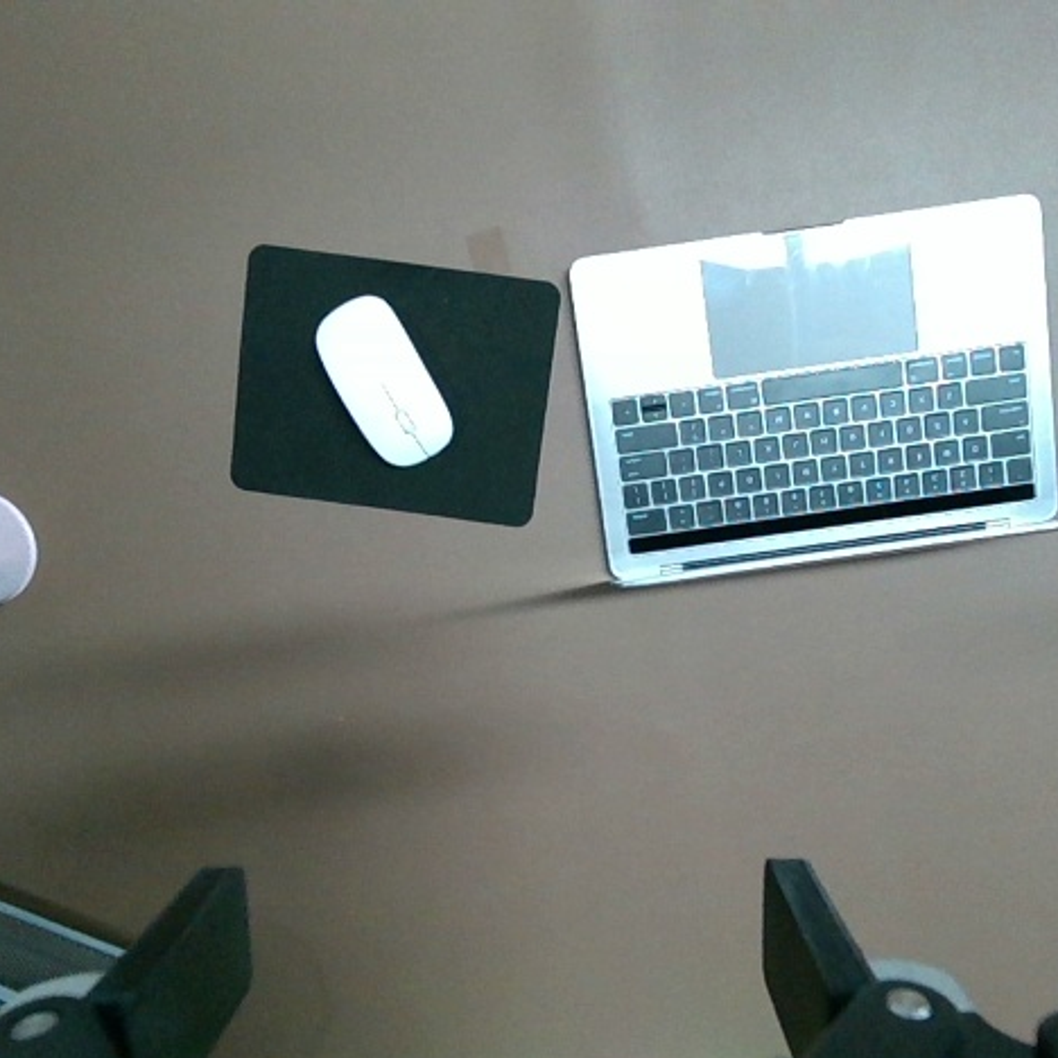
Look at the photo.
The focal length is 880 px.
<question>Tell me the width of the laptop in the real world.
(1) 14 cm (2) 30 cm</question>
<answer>(2) 30 cm</answer>
